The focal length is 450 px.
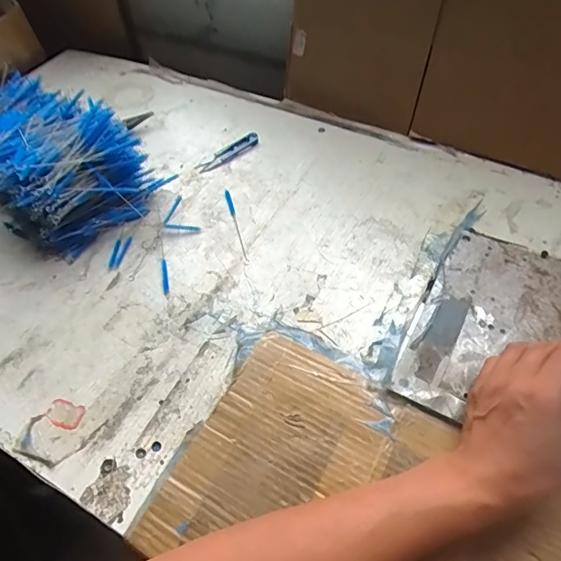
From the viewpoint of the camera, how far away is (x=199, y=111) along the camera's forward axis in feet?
2.404

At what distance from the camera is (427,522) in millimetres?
308

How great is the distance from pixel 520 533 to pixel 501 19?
24.60 inches

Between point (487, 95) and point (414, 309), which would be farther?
point (487, 95)

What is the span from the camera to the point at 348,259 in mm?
528

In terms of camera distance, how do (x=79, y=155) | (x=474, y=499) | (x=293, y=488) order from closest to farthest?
(x=474, y=499)
(x=293, y=488)
(x=79, y=155)

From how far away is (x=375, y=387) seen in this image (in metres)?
0.424

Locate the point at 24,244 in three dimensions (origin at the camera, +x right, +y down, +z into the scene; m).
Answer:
(-0.326, -0.045, 0.571)

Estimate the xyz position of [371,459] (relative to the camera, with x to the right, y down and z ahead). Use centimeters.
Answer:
(7.8, 15.5, 38.8)

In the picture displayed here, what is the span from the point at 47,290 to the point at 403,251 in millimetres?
417

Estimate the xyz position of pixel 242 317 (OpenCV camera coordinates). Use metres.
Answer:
(-0.041, 0.040, 0.486)

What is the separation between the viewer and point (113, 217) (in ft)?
1.814

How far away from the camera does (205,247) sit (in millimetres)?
548

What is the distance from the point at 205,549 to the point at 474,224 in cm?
45.0

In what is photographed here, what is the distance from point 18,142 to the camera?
543 mm

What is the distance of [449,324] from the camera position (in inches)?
17.92

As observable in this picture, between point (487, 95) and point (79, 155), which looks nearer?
point (79, 155)

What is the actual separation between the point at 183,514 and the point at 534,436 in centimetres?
27.7

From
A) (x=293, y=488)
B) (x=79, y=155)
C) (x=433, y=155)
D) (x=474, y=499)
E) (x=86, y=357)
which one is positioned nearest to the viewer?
(x=474, y=499)

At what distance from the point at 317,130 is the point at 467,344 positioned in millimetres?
402

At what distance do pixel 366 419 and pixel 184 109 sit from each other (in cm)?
57.6

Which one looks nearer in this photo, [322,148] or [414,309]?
[414,309]

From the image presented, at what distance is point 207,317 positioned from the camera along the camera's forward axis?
1.595 feet
